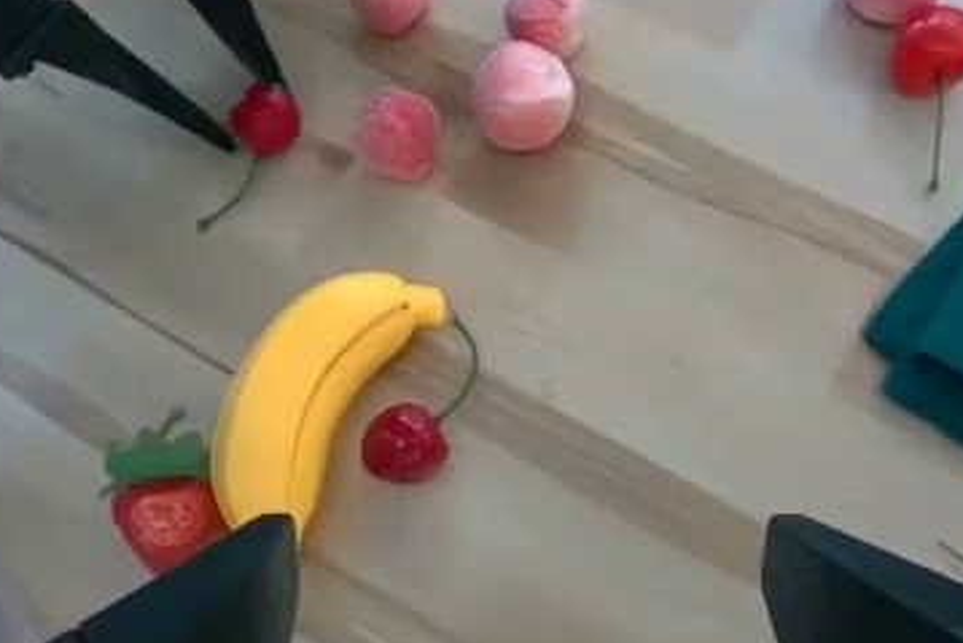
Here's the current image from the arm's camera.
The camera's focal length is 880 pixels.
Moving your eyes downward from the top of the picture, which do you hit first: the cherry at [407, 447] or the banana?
the banana
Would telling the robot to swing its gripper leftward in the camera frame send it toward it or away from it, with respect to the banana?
toward it
